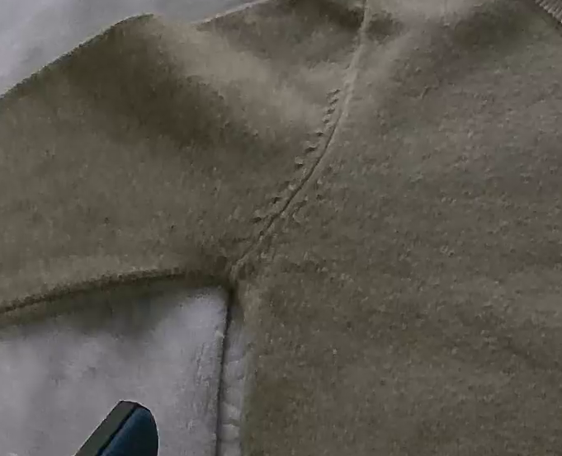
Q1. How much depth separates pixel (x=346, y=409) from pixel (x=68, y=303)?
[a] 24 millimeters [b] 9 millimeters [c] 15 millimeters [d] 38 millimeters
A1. [d] 38 millimeters

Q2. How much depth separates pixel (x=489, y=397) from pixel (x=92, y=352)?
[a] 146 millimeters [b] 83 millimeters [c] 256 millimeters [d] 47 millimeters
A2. [d] 47 millimeters

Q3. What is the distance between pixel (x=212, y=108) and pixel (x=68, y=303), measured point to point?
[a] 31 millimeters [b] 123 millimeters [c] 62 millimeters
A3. [b] 123 millimeters

